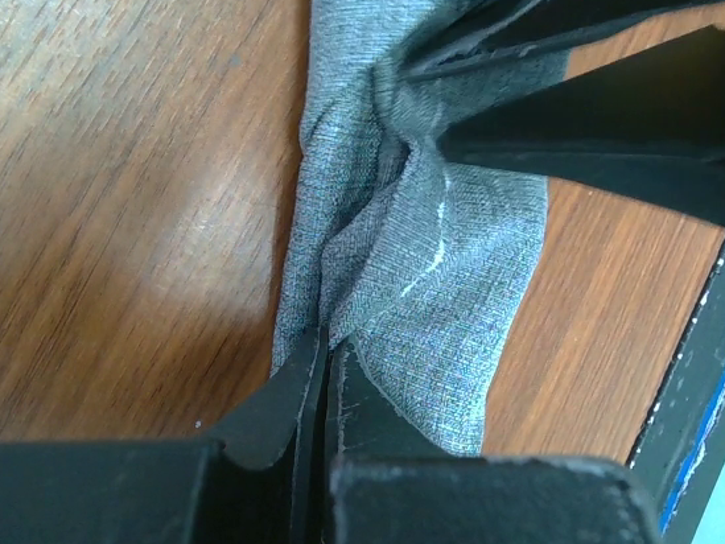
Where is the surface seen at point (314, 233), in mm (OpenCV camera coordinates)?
(-13, -11, 140)

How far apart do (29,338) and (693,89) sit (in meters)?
0.154

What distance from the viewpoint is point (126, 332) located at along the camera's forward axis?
125 millimetres

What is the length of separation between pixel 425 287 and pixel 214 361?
0.062m

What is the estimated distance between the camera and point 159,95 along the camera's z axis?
11.8cm

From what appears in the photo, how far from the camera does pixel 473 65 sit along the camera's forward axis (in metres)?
0.117

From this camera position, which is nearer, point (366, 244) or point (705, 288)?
point (366, 244)

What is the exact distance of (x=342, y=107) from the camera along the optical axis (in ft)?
0.439

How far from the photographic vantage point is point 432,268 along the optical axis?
0.146 meters

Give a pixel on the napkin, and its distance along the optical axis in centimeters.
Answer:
(457,242), 14.8 centimeters

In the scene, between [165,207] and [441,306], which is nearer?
[165,207]

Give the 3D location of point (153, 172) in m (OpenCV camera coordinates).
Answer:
(-0.050, -0.024, 0.121)

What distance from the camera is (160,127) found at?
120 mm

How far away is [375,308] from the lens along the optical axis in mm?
141

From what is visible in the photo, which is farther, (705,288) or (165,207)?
(705,288)

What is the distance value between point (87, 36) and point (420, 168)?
0.085m

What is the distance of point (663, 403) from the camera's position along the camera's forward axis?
28.8cm

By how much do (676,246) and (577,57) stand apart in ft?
0.419
